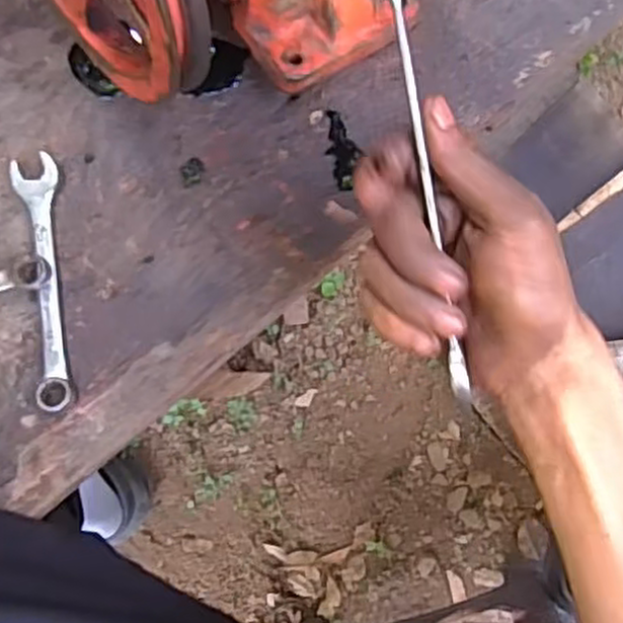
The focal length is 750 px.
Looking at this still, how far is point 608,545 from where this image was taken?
31.4cm

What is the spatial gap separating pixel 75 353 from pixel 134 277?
0.176ft

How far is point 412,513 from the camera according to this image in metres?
0.841

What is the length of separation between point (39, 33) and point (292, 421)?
1.674 feet

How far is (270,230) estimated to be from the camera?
44.6cm

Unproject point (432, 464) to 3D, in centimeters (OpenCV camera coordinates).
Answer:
(14.1, 17.6, 84.6)

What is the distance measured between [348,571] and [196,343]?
494mm

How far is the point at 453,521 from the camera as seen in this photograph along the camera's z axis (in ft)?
2.745

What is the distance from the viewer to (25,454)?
0.448 m

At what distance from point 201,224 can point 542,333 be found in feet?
0.728

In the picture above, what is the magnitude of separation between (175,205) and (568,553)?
284 mm

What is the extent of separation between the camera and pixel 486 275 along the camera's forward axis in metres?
0.292

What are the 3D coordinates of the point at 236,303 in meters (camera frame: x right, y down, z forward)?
(-0.039, -0.004, 0.442)

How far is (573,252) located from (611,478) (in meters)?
0.540

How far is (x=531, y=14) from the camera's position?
0.434 meters

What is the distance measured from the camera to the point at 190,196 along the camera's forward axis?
1.471ft

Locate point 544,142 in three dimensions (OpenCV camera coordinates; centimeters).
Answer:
(26.3, -18.8, 81.8)

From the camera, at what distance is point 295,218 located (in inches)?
17.53
